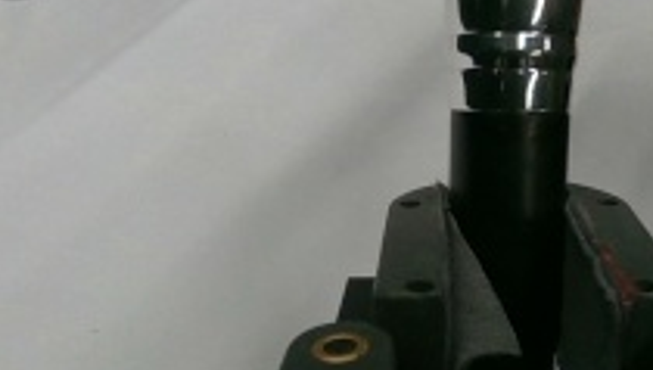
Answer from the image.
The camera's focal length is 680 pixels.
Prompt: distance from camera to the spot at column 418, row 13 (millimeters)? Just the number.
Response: 257

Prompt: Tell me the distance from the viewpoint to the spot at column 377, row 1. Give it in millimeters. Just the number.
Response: 261

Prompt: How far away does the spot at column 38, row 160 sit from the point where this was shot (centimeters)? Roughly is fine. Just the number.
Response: 22

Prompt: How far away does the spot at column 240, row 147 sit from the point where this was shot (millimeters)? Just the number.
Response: 223

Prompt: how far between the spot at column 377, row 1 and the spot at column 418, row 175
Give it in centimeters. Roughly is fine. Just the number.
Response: 8

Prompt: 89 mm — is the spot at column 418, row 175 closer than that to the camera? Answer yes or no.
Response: No.

